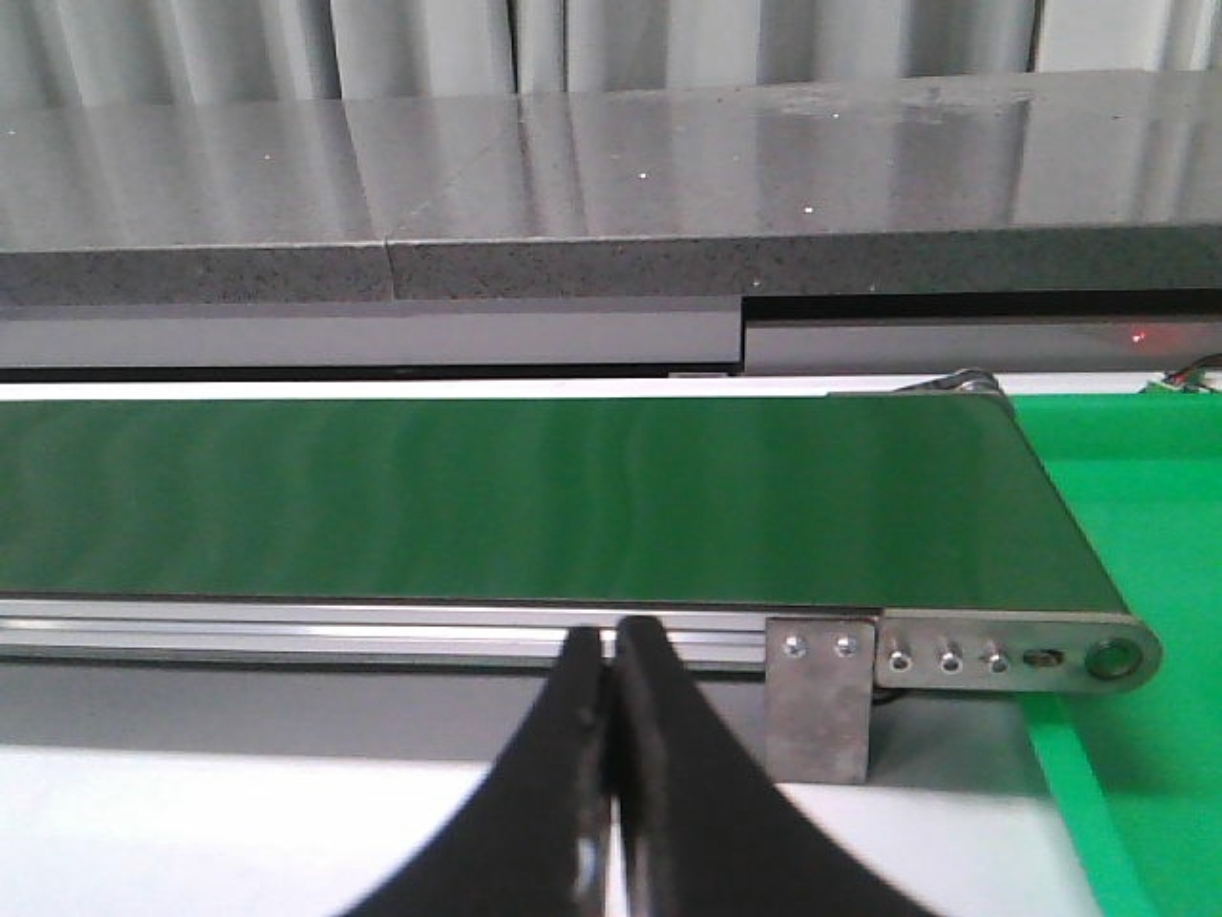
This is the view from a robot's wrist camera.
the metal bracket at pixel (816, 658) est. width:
0.033 m
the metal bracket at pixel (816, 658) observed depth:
0.294 m
